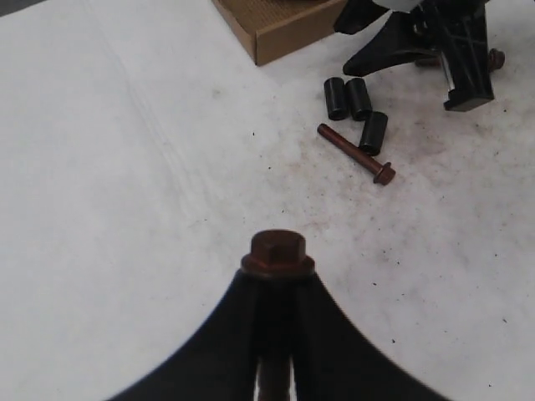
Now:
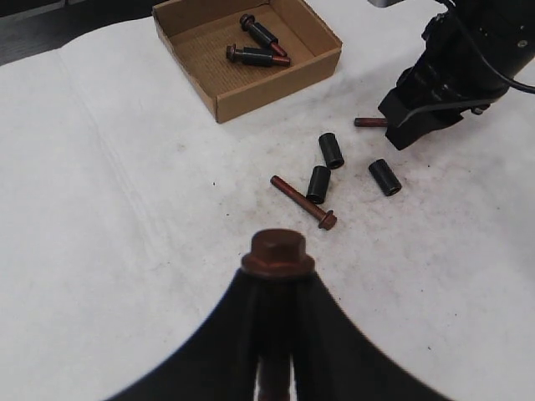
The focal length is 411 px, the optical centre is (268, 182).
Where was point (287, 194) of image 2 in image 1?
[337, 144]
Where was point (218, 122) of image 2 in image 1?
[257, 64]
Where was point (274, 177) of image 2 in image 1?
[322, 126]
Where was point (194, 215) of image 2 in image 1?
[232, 168]
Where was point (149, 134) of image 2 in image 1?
[181, 79]
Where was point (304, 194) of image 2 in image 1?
[356, 144]
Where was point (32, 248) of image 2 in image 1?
[62, 203]
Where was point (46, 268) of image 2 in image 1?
[77, 224]
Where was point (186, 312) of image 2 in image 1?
[226, 273]
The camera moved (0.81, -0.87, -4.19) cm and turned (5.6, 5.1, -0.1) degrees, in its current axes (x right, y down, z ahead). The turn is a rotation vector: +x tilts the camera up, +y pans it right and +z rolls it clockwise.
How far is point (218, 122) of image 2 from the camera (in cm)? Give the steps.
Same point in image 1: (257, 64)
Lens distortion: small
Without the rotation = (257, 64) rotated by (-5.6, -5.1, 0.1) degrees = (221, 106)
Parallax in y = 106 − 122 = -16 px
Pixels from centre = 106 − 182 = -76 px
Depth = (focal length × move down − pixels from centre × move ahead) / parallax = (411 × (-0.87) − (-76) × (-4.19)) / (-16) = (-357.57 − 318.44) / (-16) = -676.01 / (-16) = 42.3 cm
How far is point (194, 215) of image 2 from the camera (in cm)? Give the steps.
Same point in image 1: (232, 168)
Lens distortion: small
Without the rotation = (232, 168) rotated by (-5.6, -5.1, 0.1) degrees = (195, 208)
Parallax in y = 208 − 215 = -7 px, too small to triangulate
Estimated depth ≈ 37.7 cm
